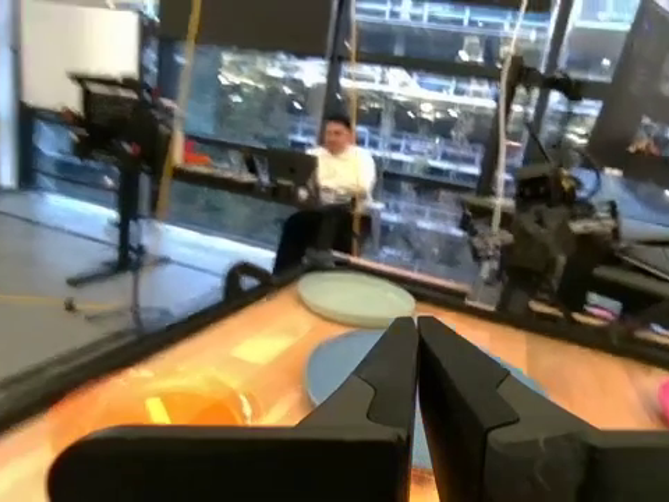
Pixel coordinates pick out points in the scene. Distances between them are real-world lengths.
Measured point to point, pixel (85, 59) and pixel (364, 53) are 7 feet apart.
Going straight from pixel (275, 377) to pixel (495, 36) covers 10 feet.
Of pixel (27, 367) and pixel (85, 59), the shallower in depth is pixel (27, 367).
Pixel (250, 229) is at a depth of 12 feet.
Pixel (495, 36) appears at a camera distance of 10 feet.
The depth of pixel (202, 161) is 8 feet.
The nearer to the camera, of pixel (275, 377) and pixel (364, 53), is pixel (275, 377).
